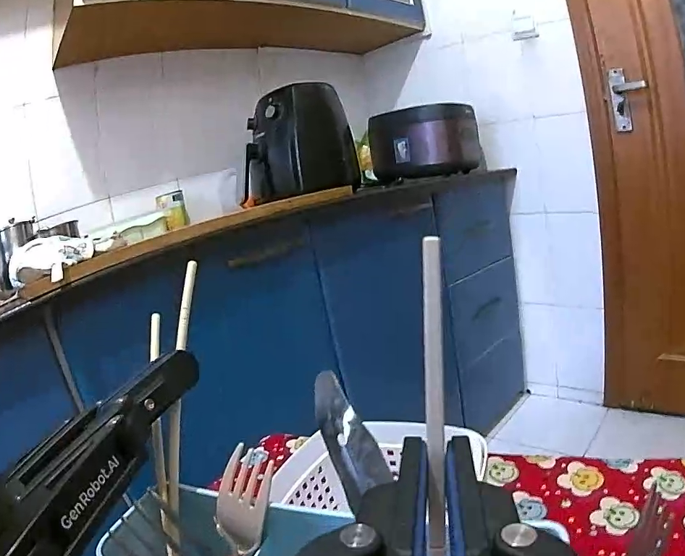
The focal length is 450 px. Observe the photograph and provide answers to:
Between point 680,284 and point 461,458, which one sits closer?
point 461,458

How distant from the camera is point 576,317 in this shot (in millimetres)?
1263

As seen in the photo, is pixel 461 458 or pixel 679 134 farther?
pixel 679 134

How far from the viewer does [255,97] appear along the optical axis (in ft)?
4.206

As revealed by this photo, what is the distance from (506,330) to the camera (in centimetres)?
132.7

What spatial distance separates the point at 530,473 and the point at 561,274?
1086 mm

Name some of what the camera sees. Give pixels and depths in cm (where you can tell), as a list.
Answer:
- clear bin [142,531]
- pale grey chopstick [433,343]
- fork [243,505]: 17.0 cm

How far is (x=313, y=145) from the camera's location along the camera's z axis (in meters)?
1.009

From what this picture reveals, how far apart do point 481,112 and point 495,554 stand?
1.430 metres

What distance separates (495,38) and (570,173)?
497 mm

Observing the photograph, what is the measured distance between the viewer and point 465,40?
1.267 metres

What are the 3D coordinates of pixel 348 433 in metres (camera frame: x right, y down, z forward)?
(0.001, 0.054, 0.149)

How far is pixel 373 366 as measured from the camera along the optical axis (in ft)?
3.009

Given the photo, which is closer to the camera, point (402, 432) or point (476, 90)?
point (402, 432)

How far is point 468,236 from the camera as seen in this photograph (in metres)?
1.159

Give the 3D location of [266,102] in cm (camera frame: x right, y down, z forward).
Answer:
(-19.7, -42.8, 101.6)

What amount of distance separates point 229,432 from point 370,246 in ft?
1.492

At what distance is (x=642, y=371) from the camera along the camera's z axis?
3.598 ft
